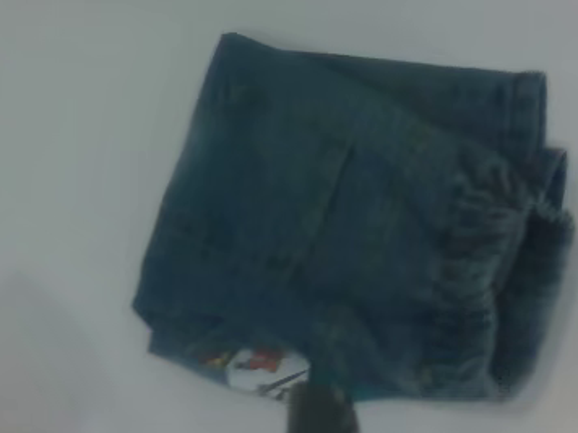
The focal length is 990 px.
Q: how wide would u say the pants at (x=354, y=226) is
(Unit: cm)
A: About 28cm.
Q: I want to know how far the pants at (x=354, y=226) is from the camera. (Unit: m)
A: About 0.64m.
